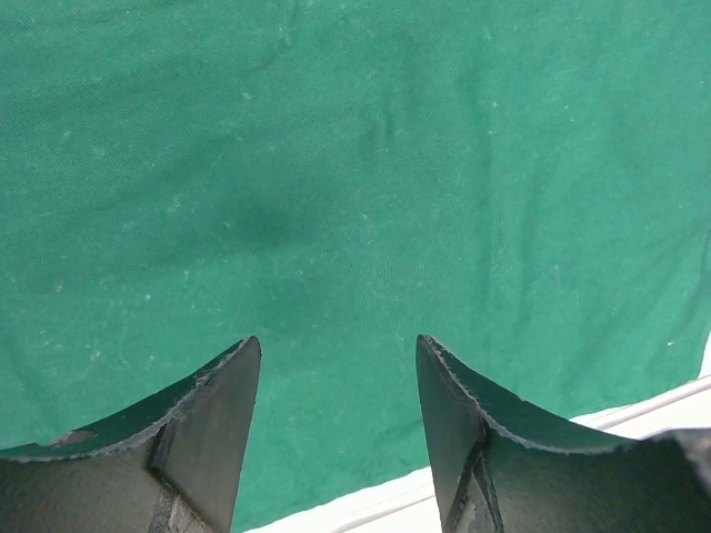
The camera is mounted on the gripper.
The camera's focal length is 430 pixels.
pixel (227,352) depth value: 12.4 centimeters
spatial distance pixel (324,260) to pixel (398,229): 4.0 centimeters
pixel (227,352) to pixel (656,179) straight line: 25.6 centimeters
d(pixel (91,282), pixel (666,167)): 30.8 centimeters
